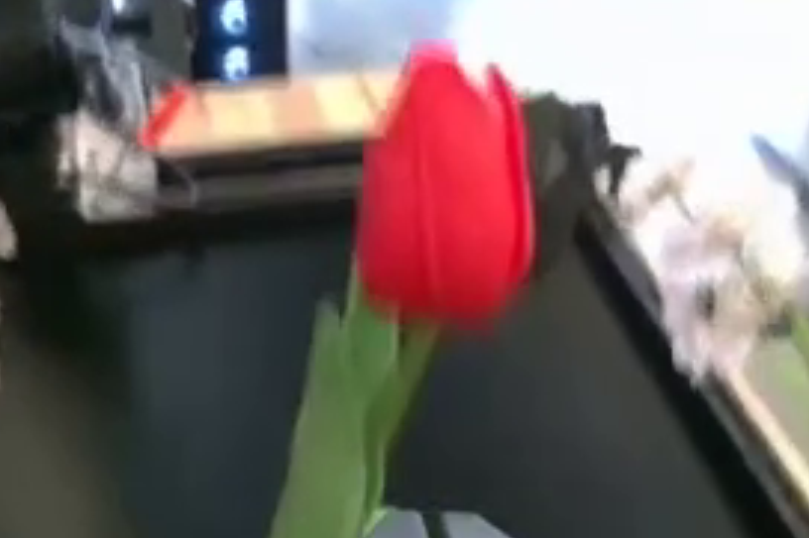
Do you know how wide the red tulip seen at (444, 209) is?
2.8 cm
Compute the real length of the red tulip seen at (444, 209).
4.5 cm
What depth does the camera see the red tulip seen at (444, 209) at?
15.8 cm
